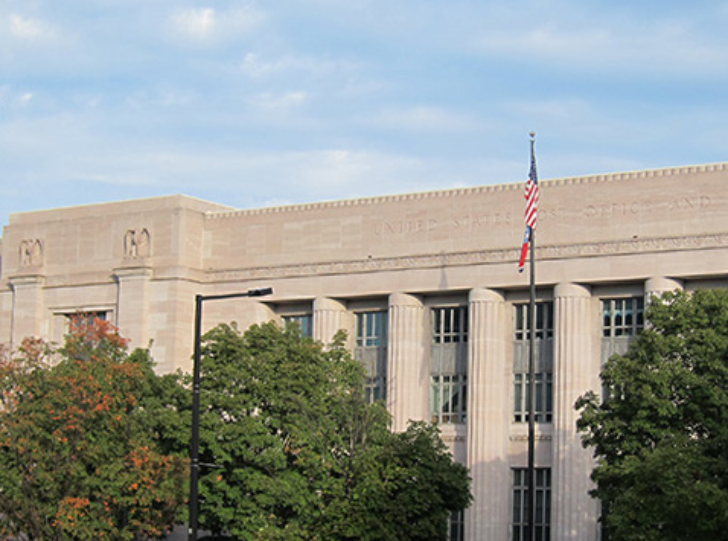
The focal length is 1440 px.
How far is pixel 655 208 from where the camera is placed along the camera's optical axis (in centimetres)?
6347

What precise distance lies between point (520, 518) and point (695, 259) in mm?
14126

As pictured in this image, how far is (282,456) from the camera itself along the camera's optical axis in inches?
2271

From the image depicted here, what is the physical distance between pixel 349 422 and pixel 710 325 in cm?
1613

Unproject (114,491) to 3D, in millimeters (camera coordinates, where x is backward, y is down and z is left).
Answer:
(-37454, 5749, 6480)

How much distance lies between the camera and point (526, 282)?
65401 mm

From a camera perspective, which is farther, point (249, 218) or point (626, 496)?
point (249, 218)

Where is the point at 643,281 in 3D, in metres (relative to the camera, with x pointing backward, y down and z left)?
(-63.49, 0.47, -12.40)

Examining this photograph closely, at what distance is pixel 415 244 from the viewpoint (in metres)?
69.6

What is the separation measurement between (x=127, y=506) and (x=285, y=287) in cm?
2966

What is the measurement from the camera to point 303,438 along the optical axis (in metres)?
57.7

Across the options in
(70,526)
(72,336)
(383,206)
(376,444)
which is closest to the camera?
(70,526)

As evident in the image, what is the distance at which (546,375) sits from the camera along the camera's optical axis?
2592 inches

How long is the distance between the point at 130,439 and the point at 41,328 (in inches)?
1614

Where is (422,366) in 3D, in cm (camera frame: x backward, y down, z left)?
(-6873, 460, -281)

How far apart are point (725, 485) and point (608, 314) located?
20720 mm

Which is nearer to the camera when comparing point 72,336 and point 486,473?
point 72,336

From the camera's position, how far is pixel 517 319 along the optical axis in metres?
67.3

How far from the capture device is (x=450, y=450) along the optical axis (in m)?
66.5

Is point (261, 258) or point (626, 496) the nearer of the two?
point (626, 496)

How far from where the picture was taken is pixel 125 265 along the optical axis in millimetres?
75997

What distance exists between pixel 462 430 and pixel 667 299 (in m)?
18.2

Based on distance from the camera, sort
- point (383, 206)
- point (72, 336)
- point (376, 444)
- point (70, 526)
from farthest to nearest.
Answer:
point (383, 206), point (376, 444), point (72, 336), point (70, 526)
